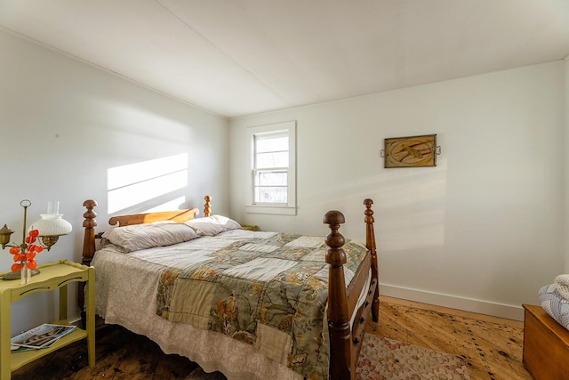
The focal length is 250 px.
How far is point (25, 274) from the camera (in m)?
1.59
